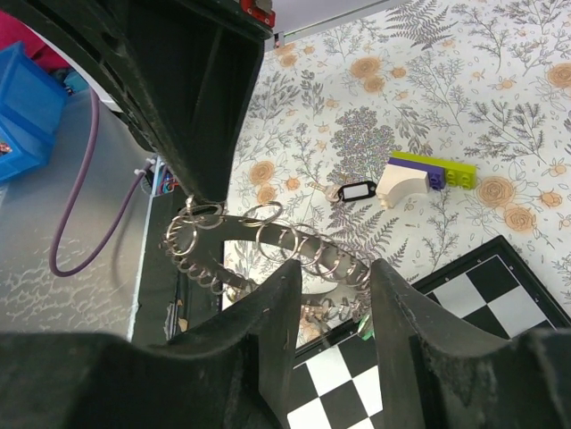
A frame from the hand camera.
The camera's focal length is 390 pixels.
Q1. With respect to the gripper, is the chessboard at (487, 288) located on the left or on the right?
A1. For the chessboard at (487, 288), it's right.

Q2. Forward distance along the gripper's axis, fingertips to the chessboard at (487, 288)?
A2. 0.099 m or so.

